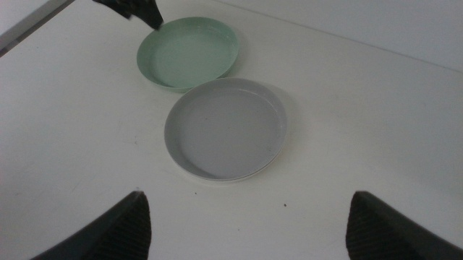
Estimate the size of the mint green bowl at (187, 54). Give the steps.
True size ≈ 18.2 cm
Edge pixels: (141, 71), (234, 34)
Apparent size = √((234 - 141)² + (71 - 34)²) = 100 px
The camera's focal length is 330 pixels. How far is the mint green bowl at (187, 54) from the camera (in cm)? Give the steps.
Depth = focal length · true size / apparent size = 330 · 18.2 / 100 = 60.1 cm
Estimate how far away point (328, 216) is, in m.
0.419
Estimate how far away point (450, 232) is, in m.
0.397
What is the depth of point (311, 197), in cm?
43.5
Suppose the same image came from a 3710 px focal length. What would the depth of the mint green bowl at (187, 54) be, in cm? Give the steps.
Depth = focal length · true size / apparent size = 3710 · 18.2 / 100 = 675.2 cm
